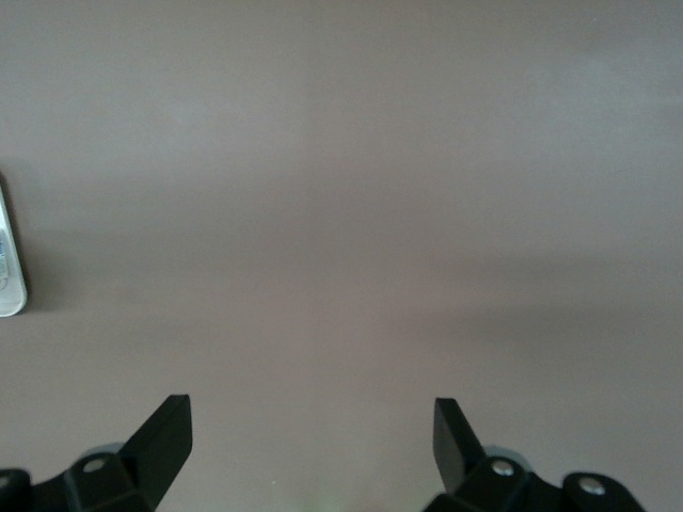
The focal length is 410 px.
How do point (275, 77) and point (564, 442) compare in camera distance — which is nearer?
point (275, 77)

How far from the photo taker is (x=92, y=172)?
0.55 meters

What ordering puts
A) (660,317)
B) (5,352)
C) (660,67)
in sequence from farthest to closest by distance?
(5,352) > (660,317) > (660,67)

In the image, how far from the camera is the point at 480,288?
572 millimetres

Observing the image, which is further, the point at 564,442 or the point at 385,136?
the point at 564,442

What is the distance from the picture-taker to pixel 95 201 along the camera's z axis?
0.56m

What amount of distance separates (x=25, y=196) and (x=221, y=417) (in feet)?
1.37

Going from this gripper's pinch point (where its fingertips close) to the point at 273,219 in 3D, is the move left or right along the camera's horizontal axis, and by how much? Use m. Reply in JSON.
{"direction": "left", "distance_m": 0.085}

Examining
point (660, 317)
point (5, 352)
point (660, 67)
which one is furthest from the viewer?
point (5, 352)

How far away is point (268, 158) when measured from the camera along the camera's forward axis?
0.54 metres

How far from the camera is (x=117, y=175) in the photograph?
0.55m

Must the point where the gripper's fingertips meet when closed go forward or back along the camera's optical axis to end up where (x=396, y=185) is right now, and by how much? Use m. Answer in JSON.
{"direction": "forward", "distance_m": 0.382}

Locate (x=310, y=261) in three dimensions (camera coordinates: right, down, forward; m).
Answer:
(-0.047, 0.006, 0.571)

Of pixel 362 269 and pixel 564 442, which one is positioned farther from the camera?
pixel 564 442

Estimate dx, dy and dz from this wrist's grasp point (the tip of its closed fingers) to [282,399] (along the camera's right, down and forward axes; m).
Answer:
(-0.082, 0.152, 0.452)

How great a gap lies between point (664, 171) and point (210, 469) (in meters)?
0.78

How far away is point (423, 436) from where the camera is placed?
0.62 metres

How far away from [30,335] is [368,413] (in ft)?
1.69

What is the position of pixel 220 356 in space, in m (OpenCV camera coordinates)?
(-0.182, 0.146, 0.604)

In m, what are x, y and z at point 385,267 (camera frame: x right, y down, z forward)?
(0.057, 0.013, 0.569)

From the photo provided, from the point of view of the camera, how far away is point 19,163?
1.816 ft

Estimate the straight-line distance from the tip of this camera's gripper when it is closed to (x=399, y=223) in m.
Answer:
0.41

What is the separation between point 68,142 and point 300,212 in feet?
1.06

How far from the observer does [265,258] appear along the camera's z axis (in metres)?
0.57

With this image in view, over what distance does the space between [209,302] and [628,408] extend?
630 mm

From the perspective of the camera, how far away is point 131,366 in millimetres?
612
